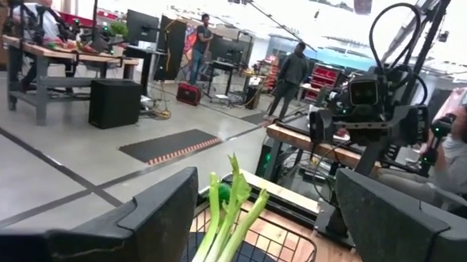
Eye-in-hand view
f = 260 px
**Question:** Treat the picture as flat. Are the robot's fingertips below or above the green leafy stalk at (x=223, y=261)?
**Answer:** above

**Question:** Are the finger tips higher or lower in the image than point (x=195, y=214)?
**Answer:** higher

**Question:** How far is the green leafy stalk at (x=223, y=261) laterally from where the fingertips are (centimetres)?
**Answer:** 5.4 cm left

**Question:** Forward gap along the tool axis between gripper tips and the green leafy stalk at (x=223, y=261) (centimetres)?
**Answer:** 24.1 cm

